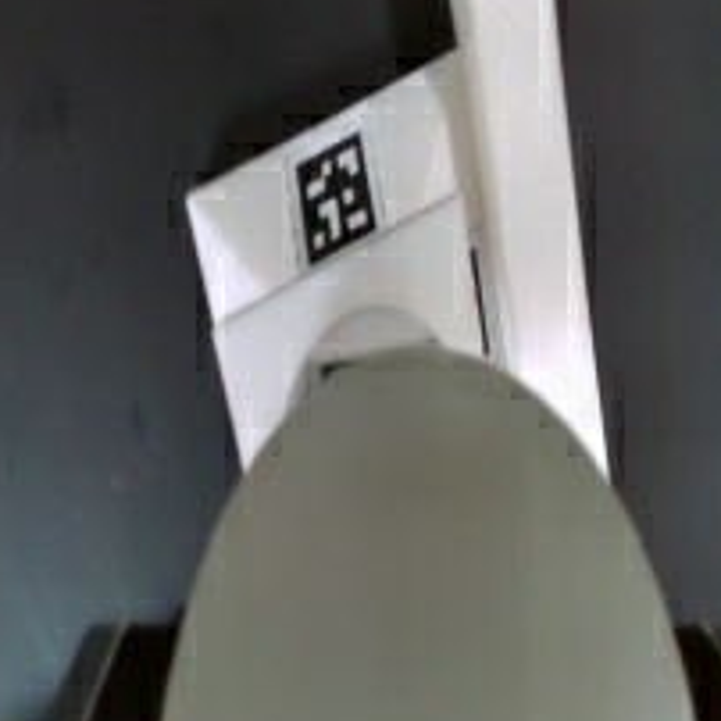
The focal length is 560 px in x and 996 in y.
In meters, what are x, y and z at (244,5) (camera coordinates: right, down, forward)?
(-0.036, -0.062, 0.176)

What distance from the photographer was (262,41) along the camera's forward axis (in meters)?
0.178

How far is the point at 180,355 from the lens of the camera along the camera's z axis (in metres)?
0.193

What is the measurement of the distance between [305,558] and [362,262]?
63 millimetres

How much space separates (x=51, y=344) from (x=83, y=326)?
0.45 inches

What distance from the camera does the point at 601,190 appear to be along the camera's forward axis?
0.609ft

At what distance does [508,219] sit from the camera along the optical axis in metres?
0.158

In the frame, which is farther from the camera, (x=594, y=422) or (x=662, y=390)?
(x=662, y=390)

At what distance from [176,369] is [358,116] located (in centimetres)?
7.8

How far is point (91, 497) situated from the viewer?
0.656 ft

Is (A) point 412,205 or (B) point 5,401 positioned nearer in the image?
(A) point 412,205

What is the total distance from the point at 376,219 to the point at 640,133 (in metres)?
0.090

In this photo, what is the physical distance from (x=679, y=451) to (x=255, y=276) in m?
0.152

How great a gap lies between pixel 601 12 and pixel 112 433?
0.588 feet

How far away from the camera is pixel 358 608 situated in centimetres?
6.8

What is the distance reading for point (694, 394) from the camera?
0.644 feet

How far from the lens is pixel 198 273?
0.188 m

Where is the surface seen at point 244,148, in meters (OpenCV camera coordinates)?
(-0.037, -0.038, 0.182)

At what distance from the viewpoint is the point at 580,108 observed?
0.182m

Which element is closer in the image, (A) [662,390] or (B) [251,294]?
(B) [251,294]

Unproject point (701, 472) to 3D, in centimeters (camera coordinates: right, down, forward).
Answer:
(12.2, 2.3, 20.0)
